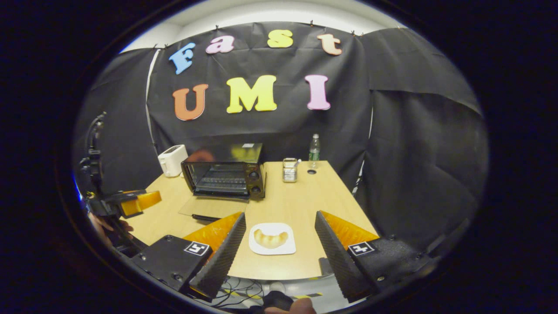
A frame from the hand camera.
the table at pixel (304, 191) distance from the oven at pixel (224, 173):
41.1 centimeters
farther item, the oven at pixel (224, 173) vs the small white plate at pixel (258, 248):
the oven
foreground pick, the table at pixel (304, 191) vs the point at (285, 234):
the point at (285, 234)
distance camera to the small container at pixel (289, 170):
69.7 centimeters
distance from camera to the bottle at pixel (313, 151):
81.3 centimeters
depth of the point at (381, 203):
81.4 centimeters
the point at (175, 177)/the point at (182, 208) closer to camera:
the point at (182, 208)
